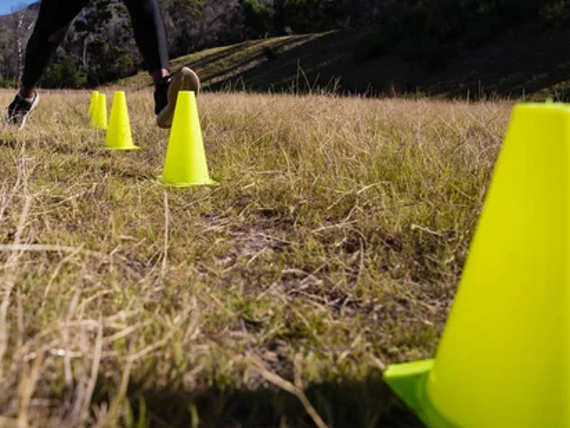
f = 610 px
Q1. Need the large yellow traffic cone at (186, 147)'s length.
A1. 0.23 m

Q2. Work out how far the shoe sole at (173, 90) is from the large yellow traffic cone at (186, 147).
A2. 0.21 m

